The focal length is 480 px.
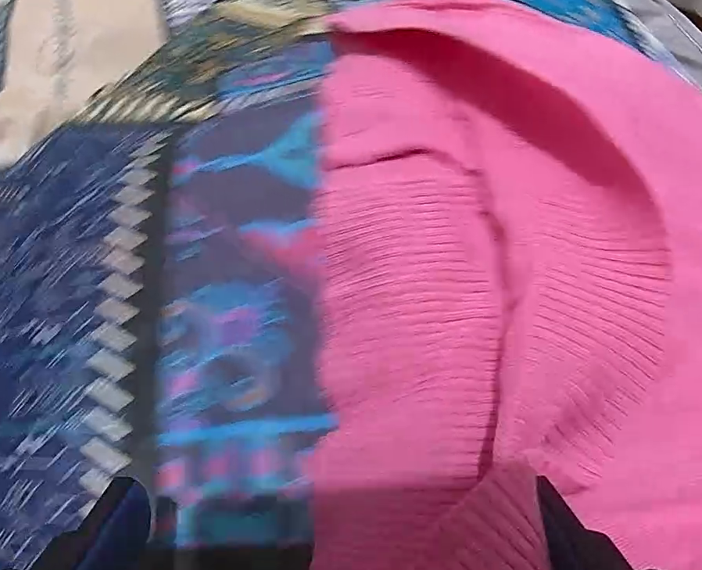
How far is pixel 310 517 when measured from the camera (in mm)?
115

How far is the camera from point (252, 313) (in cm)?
14.8

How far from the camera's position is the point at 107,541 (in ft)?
0.254

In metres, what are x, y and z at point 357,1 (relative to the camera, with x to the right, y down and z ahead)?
(0.007, -0.189, 0.279)

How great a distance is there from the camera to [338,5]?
0.283 m

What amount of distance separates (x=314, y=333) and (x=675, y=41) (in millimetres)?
534

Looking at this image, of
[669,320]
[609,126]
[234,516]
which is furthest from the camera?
[609,126]

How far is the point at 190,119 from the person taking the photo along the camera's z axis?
24.1cm

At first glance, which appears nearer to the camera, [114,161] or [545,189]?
[545,189]

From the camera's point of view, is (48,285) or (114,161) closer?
(48,285)

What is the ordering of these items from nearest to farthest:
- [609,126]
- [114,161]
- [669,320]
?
[669,320], [609,126], [114,161]

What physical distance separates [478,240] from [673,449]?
90 millimetres

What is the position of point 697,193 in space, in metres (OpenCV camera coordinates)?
(0.156, -0.047, 0.174)

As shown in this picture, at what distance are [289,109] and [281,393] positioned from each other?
11.8 cm

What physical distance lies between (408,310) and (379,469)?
46 millimetres

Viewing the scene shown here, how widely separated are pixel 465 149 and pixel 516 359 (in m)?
0.082

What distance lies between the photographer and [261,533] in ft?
0.375

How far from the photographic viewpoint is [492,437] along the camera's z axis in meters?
0.110

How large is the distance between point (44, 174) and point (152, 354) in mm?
148

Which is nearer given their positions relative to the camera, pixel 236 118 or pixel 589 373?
pixel 589 373

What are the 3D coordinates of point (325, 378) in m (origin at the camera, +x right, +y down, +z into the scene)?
(-0.007, 0.026, 0.132)

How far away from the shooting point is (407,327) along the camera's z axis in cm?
13.2

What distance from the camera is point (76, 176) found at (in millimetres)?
203
